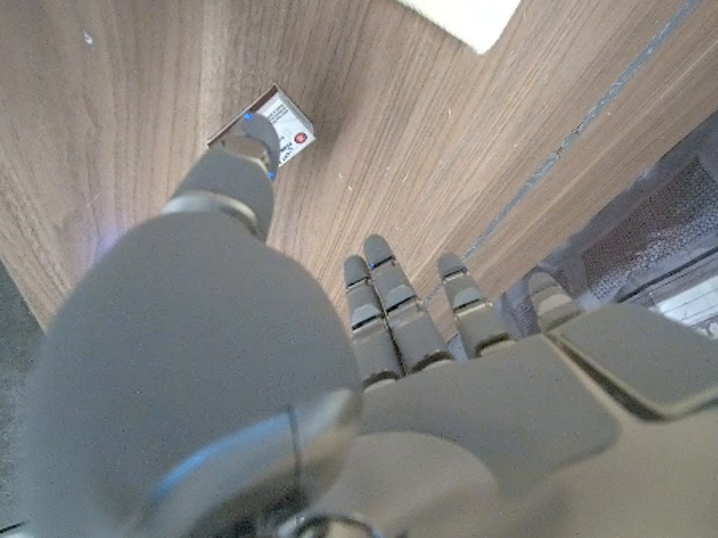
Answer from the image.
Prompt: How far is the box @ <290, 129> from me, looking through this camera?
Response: I'd say 22.0 centimeters.

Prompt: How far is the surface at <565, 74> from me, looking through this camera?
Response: I'd say 28.5 centimeters.

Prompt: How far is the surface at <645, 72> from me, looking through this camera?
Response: I'd say 32.2 centimeters.

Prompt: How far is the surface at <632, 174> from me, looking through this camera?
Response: I'd say 50.5 centimeters.

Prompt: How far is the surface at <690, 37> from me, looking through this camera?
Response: I'd say 30.6 centimeters.

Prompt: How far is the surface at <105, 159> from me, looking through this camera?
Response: I'd say 21.2 centimeters.

